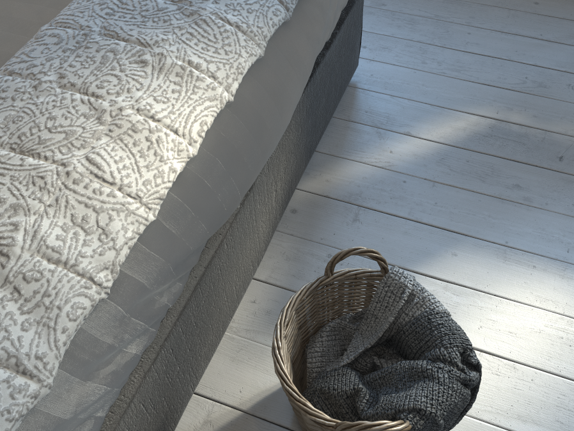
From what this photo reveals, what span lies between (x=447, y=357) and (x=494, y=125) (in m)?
1.01

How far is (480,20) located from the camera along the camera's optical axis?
6.81ft

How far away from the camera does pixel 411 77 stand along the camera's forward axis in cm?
188

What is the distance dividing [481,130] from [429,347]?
949 millimetres

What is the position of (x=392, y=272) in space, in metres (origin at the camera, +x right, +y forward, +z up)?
(0.19, 1.04, -0.11)

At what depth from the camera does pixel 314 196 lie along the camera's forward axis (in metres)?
1.57

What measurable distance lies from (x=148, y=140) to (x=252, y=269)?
1.73ft

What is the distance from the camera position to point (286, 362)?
1.01 m

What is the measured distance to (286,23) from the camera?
1196 millimetres

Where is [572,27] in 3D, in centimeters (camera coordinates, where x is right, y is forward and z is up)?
(102, 203, 67)

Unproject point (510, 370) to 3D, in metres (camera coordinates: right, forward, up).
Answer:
(0.49, 1.23, -0.34)

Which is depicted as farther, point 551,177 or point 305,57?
point 551,177

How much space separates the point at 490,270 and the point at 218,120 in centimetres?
80

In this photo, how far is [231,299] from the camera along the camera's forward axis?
4.08ft

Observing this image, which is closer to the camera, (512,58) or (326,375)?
(326,375)

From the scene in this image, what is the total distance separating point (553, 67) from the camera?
1894 mm

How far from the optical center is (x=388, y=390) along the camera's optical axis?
0.97 metres

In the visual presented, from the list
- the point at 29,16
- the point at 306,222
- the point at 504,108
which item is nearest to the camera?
the point at 29,16

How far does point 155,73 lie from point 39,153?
0.24 meters

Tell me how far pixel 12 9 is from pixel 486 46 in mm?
1500

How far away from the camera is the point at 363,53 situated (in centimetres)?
197

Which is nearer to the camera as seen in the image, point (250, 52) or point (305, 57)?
point (250, 52)

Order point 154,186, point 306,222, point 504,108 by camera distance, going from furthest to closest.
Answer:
1. point 504,108
2. point 306,222
3. point 154,186
